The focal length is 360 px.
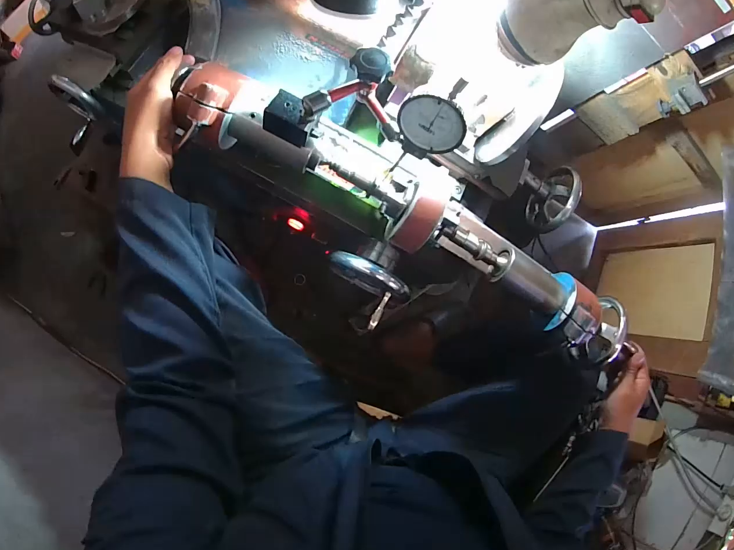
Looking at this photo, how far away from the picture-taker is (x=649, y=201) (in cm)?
96.3

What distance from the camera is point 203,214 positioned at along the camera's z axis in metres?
0.343

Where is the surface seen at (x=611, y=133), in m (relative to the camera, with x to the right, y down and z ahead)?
(0.552, -0.310, 0.615)

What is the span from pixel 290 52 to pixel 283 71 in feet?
0.125

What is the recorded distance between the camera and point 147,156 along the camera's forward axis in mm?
274

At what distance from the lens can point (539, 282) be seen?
38.2cm

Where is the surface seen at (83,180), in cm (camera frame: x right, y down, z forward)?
(-83.4, -27.7, 78.3)

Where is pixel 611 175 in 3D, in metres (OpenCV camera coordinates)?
(0.855, -0.338, 0.995)

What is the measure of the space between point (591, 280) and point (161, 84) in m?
1.557

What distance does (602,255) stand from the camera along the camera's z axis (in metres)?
1.274

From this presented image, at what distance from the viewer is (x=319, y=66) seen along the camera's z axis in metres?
0.429

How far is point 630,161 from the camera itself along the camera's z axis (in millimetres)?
865

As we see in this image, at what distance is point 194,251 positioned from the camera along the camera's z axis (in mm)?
322

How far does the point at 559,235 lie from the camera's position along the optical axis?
4.462 feet
